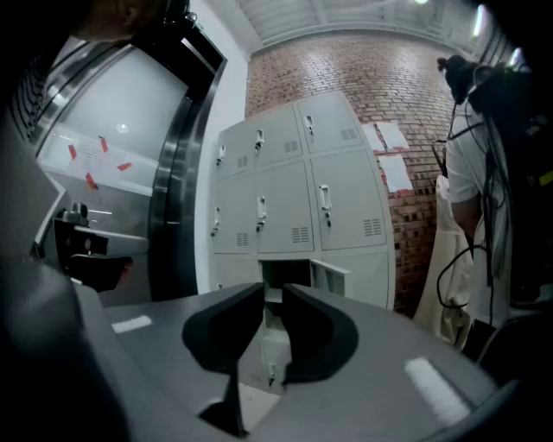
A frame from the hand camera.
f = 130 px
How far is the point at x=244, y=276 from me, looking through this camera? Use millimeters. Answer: Roughly 604 mm.
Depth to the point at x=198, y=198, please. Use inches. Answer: Roughly 27.2 in.
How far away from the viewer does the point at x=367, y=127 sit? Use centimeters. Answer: Roughly 85.0 cm.
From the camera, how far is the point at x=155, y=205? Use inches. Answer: Roughly 23.5 in.
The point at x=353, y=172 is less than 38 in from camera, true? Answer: Yep.
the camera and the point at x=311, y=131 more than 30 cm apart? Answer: Yep.
